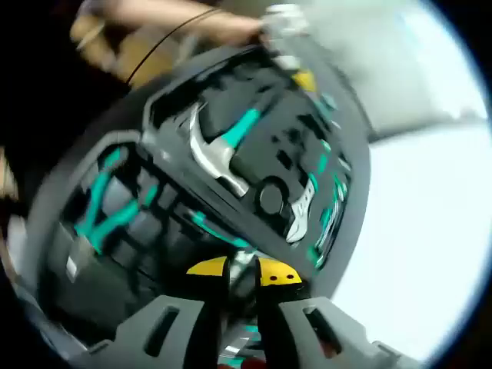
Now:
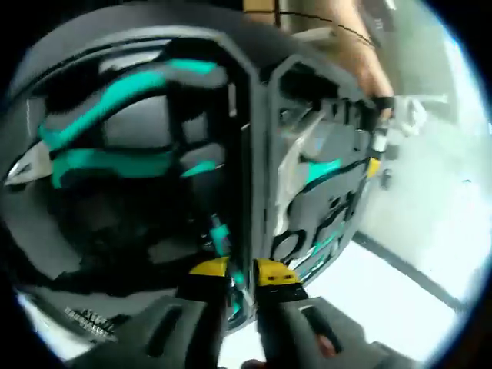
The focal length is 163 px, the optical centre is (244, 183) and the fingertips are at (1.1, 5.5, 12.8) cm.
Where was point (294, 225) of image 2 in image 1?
[253, 178]
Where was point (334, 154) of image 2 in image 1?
[237, 114]
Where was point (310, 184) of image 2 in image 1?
[238, 145]
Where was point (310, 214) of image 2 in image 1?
[262, 161]
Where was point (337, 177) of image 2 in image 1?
[263, 121]
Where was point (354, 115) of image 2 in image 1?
[245, 68]
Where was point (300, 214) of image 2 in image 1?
[249, 168]
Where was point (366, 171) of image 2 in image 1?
[302, 91]
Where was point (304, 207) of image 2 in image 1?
[247, 161]
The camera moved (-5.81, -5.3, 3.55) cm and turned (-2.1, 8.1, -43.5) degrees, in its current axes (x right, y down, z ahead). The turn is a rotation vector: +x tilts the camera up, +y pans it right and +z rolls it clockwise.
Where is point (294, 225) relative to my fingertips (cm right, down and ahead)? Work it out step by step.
Same point in image 1: (253, 178)
Lens distortion: small
Without the rotation = (253, 178) rotated by (2.1, -8.1, 43.5) degrees = (235, 172)
Disparity in x = 235 - 294 = -59 px
Pixels from centre = 235 - 244 = -9 px
Depth = (focal length * move right - pixels from centre * move ahead) / disparity = (163 * (-5.81) - (-9) * 3.55) / (-59) = (-947.03 - (-31.95)) / (-59) = -915.08 / (-59) = 15.5 cm
Right of the camera ≈ 5.1 cm
Down from the camera ≈ 4.2 cm
From the fingertips = (right, down, depth) - fingertips = (5.1, 4.2, 15.5) - (1.1, 5.5, 12.8) = (4.0, -1.3, 2.7) cm
Is that point where the fingertips would close? no
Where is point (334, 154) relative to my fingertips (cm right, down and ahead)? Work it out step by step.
Same point in image 1: (237, 114)
Lens distortion: too large to triangulate
Depth by eye ≈ 14.9 cm
Right of the camera ≈ 9.4 cm
Down from the camera ≈ -3.0 cm
From the fingertips = (right, down, depth) - fingertips = (9.4, -3.0, 14.9) - (1.1, 5.5, 12.8) = (8.3, -8.5, 2.1) cm
Is that point where the fingertips would close? no
